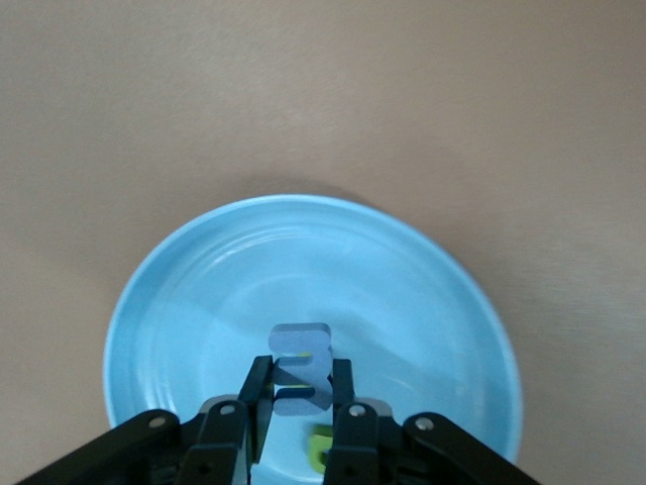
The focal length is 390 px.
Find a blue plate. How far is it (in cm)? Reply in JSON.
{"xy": [258, 263], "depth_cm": 19.3}
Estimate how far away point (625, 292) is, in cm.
18.2
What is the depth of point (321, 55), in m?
0.184
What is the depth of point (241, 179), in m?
0.198
